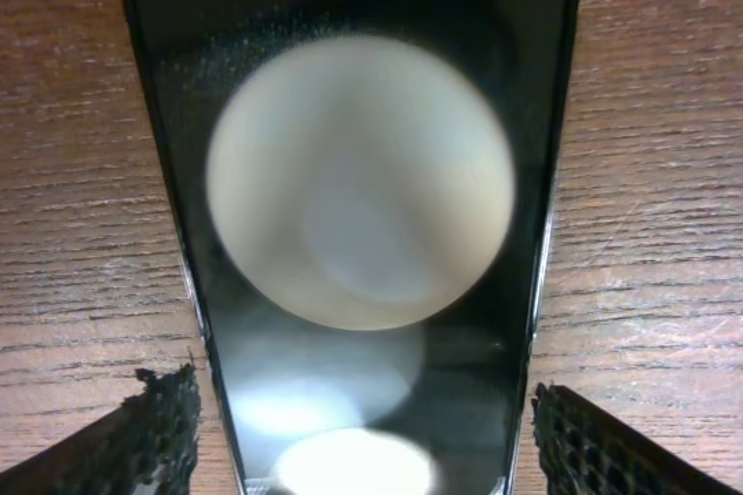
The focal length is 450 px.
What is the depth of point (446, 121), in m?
0.08
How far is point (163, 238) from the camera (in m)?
0.10
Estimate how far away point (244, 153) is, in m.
0.09
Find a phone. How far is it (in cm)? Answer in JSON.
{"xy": [405, 393], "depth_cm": 10.7}
